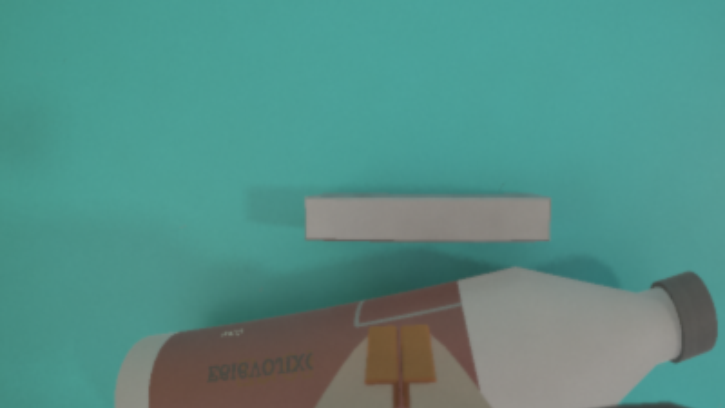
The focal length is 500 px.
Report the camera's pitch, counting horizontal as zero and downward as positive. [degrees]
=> ~81°
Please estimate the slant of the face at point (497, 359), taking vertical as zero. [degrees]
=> ~61°
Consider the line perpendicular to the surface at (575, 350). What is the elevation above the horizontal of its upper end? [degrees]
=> ~55°
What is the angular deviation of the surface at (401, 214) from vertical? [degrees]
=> ~90°
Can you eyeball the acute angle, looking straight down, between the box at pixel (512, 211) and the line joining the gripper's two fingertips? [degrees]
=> ~2°
